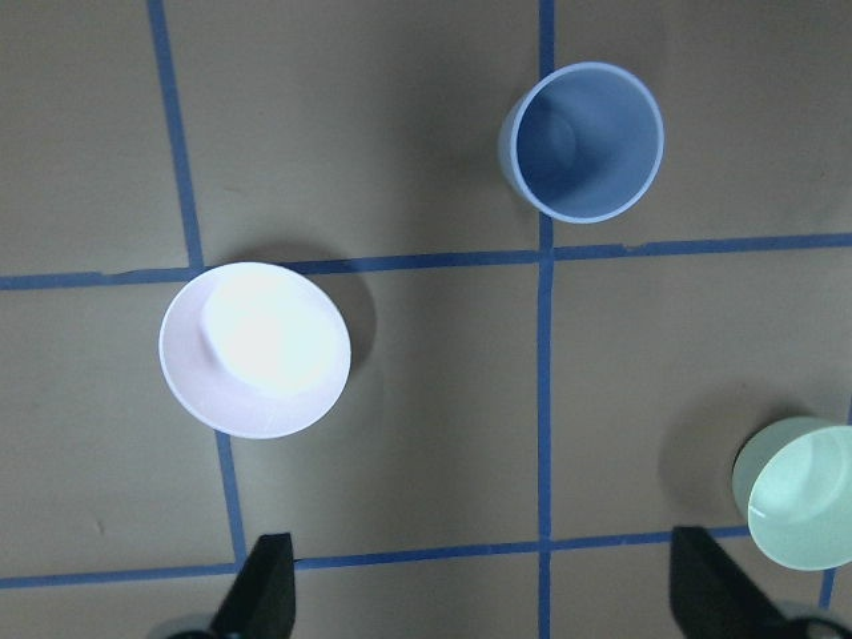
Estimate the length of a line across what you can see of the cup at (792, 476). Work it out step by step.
Real size ≈ 11.3 cm
Edges: (792, 418), (792, 567)
Size in pixels = 567 - 418 = 149 px
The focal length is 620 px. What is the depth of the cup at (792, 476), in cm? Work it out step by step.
Depth = focal length × real size / size in pixels = 620 × 11.3 / 149 = 47.0 cm
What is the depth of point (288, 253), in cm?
42.4
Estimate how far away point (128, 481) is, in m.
0.463
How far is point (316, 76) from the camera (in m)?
0.395
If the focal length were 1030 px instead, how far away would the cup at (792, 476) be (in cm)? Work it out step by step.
Depth = focal length × real size / size in pixels = 1030 × 11.3 / 149 = 78.1 cm
